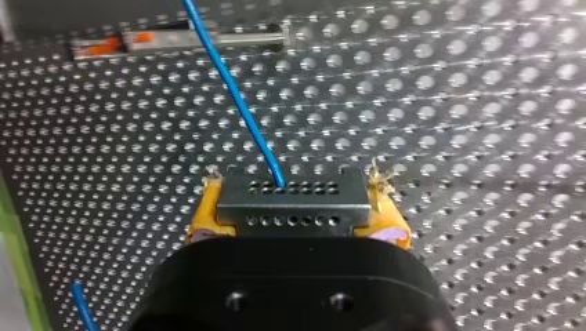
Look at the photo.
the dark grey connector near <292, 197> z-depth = 11.9 centimetres
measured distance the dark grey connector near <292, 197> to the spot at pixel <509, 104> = 19.9 centimetres
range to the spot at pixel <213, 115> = 34.6 centimetres
